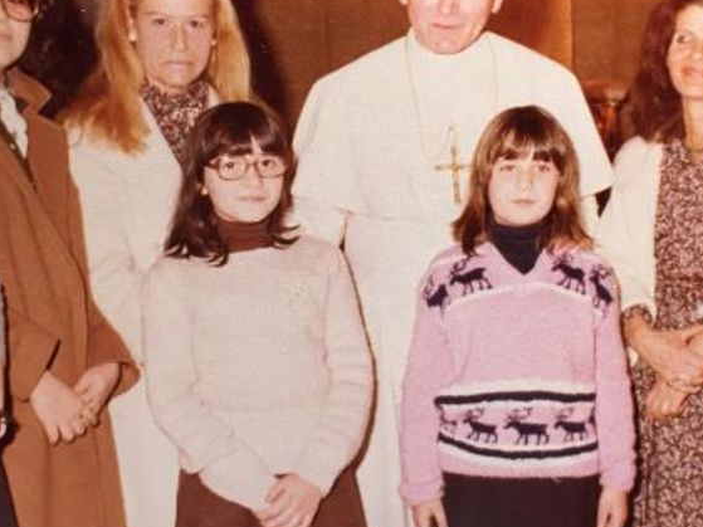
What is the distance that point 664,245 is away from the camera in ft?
8.70

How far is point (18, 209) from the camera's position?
246cm

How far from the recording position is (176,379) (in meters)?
2.46

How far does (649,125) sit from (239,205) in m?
1.09

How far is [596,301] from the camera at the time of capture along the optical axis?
8.12 ft

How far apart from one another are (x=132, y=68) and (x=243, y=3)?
1860 millimetres

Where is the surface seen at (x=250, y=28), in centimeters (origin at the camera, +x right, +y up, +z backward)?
(-43, 101, -453)

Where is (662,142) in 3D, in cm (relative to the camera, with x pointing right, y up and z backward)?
(79, 31, -270)

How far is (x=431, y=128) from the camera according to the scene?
284cm

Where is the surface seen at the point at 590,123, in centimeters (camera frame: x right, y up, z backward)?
(64, 38, -284)

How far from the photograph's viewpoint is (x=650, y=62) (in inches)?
106

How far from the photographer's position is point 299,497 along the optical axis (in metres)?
2.48

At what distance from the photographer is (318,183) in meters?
2.83

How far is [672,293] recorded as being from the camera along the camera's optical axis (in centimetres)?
265

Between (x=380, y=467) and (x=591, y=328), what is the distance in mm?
723

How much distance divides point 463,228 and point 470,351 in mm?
297

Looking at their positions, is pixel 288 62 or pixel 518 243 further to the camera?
pixel 288 62

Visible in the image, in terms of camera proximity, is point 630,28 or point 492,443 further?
point 630,28

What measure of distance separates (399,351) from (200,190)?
2.34ft

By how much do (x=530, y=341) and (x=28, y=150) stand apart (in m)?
1.26
